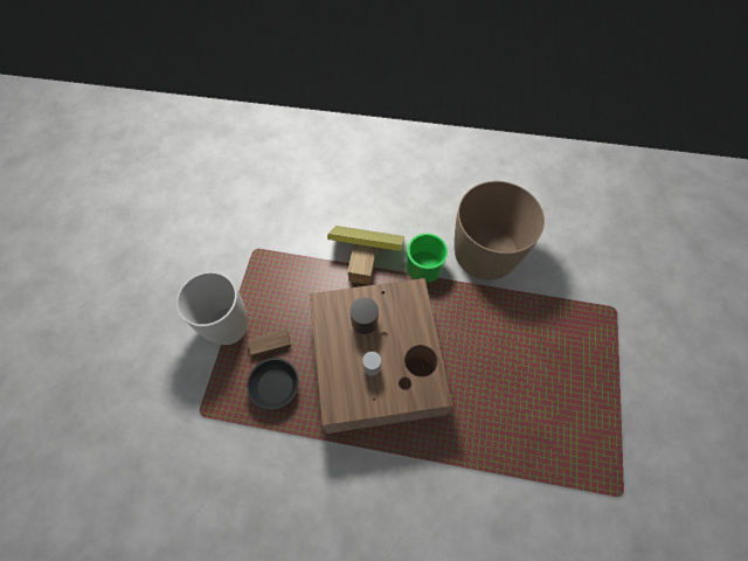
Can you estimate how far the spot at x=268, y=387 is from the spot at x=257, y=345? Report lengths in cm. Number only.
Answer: 7.4
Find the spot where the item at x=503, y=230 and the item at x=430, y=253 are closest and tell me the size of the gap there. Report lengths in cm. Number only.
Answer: 1.9
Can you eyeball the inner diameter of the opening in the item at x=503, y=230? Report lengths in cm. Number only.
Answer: 14.2
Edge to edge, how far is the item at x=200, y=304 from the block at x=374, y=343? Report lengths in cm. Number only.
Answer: 10.9
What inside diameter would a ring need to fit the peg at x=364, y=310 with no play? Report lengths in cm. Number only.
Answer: 4.4
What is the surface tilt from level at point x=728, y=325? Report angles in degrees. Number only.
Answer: 0
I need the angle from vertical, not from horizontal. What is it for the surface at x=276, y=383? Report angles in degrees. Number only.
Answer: 90
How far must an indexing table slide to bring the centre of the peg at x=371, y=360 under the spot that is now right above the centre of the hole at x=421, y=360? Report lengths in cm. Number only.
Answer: 7.8
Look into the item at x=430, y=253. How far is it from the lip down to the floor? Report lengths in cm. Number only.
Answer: 5.7
